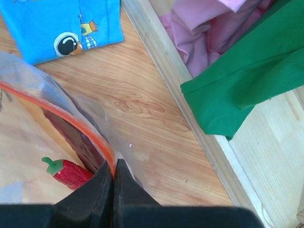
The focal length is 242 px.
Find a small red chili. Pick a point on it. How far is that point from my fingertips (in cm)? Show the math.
Where the fingertips would meet: at (115, 165), depth ≈ 14.9 cm
Small red chili: at (69, 171), depth ≈ 34.2 cm
Ahead = object depth − fingertip depth = 34.2 − 14.9 = 19.3 cm
Right of the fingertips ≈ -7.4 cm
Down from the fingertips ≈ 3.4 cm
Total distance = √(ahead² + right² + down²) = √(19.3² + (-7.4)² + 3.4²) = 20.9 cm
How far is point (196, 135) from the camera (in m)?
0.400
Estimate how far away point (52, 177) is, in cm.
34.8
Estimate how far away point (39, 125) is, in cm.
34.6
